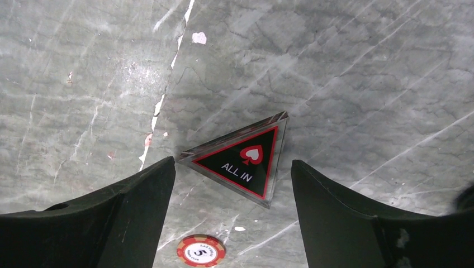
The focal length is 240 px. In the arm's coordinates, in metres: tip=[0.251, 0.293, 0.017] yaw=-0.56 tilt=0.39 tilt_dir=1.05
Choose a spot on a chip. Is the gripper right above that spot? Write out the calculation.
Chip: at (201, 249)
Spot straight below the gripper: (232, 160)
Error right in the image ≈ -0.028 m
Error up in the image ≈ -0.092 m
Image right, in the arm's axes = (cos(yaw), sin(yaw)) = (cos(-0.56), sin(-0.56)) = (0.847, -0.531)
Image up, in the arm's axes = (-sin(yaw), cos(yaw)) = (0.531, 0.847)
Move = error right × image right + error up × image up = -0.028 × (0.847, -0.531) + (-0.092) × (0.531, 0.847) = (-0.073, -0.063) m
Target = tip + move = (0.251, 0.293) + (-0.073, -0.063) = (0.178, 0.230) m
Length of the move = √((-0.073)² + (-0.063)²) = 0.096 m
Lined up (within 0.02 m)? 0.096 ≥ 0.02, so no
